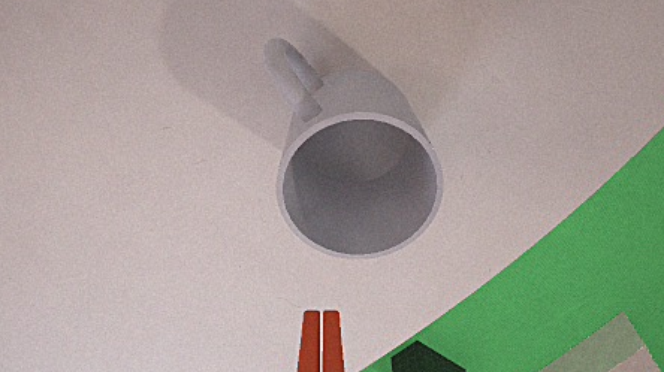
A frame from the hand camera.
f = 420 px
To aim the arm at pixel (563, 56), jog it 5.7 inches to the right and 2.7 inches up.
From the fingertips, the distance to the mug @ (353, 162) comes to 5.6 inches.
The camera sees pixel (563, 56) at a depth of 8.5 inches.
